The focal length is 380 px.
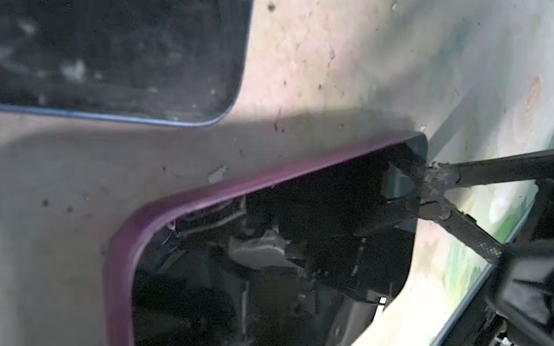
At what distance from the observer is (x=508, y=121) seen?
0.259 m

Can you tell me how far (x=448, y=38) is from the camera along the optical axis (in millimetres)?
177

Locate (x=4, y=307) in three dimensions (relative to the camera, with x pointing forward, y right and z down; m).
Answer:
(0.073, -0.055, 0.025)

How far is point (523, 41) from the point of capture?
244mm

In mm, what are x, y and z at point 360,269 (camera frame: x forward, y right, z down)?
(155, 33, 37)

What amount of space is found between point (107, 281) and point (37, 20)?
53 millimetres

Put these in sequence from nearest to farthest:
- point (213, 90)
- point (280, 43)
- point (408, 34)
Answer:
point (213, 90) → point (280, 43) → point (408, 34)

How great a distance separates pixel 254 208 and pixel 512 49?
208mm

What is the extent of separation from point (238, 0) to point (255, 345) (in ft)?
0.304

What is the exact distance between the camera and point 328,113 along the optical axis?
130 mm

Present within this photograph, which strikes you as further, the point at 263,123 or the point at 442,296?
the point at 442,296

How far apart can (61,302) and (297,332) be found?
8.1cm

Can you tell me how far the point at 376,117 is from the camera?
0.150 m

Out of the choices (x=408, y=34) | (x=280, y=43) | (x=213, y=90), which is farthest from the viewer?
(x=408, y=34)

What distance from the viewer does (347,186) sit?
13.7cm

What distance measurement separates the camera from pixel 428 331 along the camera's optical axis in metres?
0.245

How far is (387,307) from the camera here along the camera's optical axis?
0.188m

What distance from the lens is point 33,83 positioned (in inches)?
2.46

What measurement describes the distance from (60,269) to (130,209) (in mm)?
19

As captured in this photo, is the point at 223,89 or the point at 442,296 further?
the point at 442,296

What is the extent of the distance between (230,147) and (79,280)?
0.047 m

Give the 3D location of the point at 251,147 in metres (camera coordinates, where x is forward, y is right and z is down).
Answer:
(0.109, -0.008, -0.006)

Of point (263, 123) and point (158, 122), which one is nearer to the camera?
point (158, 122)
